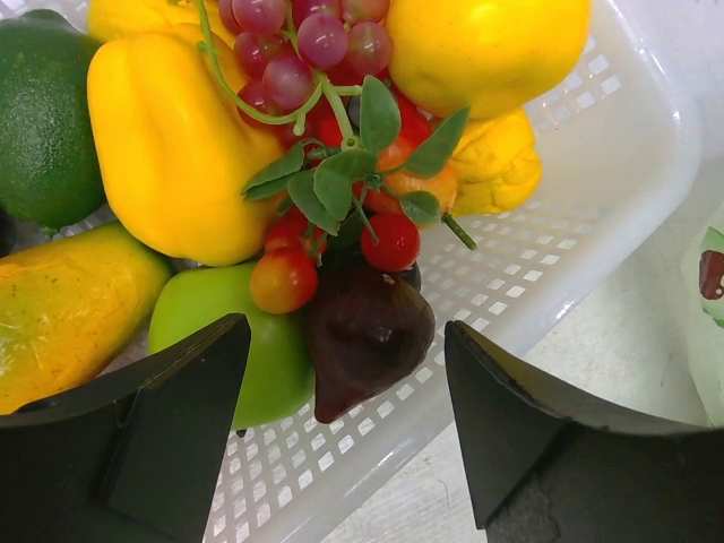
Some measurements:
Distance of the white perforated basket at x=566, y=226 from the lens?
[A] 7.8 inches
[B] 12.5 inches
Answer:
[A]
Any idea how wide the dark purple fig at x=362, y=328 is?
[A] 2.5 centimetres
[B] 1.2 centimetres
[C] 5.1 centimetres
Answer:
[C]
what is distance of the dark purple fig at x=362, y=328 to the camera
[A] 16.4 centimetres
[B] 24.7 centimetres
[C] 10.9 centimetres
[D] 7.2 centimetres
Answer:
[A]
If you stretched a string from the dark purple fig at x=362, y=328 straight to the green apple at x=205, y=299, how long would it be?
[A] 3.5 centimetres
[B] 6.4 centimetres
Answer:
[B]
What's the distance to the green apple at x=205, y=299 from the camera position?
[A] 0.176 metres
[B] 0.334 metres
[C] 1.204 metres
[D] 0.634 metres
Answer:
[A]
